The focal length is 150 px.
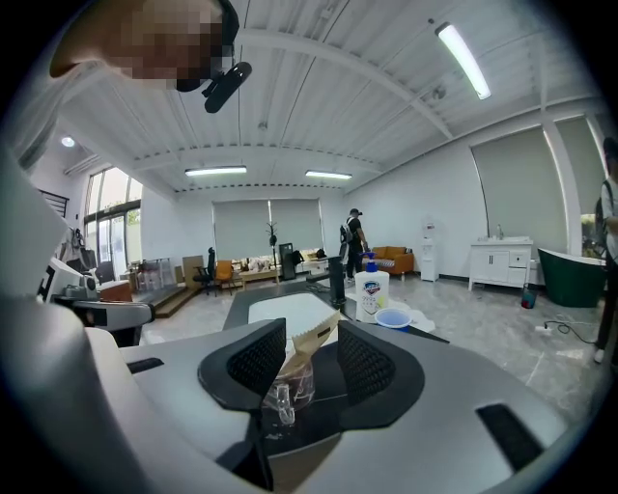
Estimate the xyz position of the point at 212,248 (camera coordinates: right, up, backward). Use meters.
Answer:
(-2.791, -0.024, -3.715)

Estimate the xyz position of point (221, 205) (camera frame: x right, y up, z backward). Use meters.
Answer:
(-2.620, 1.257, -3.818)

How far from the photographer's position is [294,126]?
1.910 metres

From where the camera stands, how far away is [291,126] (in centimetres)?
190.6

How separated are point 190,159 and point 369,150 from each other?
3.550 metres

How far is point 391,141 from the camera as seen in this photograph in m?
2.323

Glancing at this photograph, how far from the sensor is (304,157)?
2.633 metres

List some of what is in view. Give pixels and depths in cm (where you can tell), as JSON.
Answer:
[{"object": "toothbrush wrapper", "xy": [307, 343]}, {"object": "glass cup", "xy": [285, 392]}, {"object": "soap bottle", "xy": [369, 293], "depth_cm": 34.7}]

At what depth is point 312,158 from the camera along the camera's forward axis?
8.833ft

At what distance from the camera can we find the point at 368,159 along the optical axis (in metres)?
3.109

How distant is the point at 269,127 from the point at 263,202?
261.7 centimetres

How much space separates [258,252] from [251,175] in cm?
219.7

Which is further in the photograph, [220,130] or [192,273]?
[192,273]

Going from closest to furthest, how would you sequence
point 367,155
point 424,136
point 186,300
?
1. point 424,136
2. point 186,300
3. point 367,155

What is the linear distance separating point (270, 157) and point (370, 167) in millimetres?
2390

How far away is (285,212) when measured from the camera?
455.1cm

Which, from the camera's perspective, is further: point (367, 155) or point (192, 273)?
point (192, 273)

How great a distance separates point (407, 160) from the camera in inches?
104.94
